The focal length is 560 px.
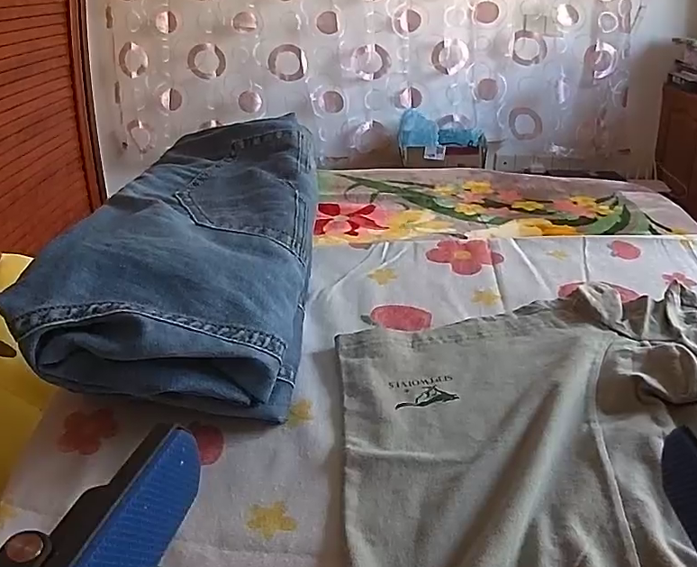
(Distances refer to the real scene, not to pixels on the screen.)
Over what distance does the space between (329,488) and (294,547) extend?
4.1 centimetres

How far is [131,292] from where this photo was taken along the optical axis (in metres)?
0.27

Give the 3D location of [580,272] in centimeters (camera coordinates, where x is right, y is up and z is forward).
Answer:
(19.8, 0.9, 44.8)

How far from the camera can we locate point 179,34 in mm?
1821

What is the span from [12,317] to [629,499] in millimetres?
318

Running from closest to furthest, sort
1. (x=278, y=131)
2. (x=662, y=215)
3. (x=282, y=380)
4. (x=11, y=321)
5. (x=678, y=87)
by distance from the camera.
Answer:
(x=11, y=321) → (x=282, y=380) → (x=278, y=131) → (x=662, y=215) → (x=678, y=87)

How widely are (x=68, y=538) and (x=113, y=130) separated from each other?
2.20 meters

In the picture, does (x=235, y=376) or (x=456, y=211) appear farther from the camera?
(x=456, y=211)

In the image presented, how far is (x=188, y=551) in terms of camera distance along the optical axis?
23.4 cm

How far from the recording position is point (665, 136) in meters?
1.87

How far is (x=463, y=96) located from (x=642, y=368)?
70.03 inches

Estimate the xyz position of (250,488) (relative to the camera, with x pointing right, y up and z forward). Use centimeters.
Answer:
(-5.2, -10.4, 26.9)

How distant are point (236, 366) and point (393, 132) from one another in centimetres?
182.2

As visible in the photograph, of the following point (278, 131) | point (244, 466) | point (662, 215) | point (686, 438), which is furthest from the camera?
point (662, 215)

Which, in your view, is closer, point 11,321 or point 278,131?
point 11,321

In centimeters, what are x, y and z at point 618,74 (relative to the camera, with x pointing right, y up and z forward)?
(99.9, 79.9, 181.8)

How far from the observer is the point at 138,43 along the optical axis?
6.004 feet

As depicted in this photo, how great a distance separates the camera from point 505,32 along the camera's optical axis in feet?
5.89

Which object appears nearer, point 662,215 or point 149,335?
point 149,335

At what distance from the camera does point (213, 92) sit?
1.92 metres

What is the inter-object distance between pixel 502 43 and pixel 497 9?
0.13 m

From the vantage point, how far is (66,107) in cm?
104.1

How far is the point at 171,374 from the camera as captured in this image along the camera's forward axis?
0.863 ft
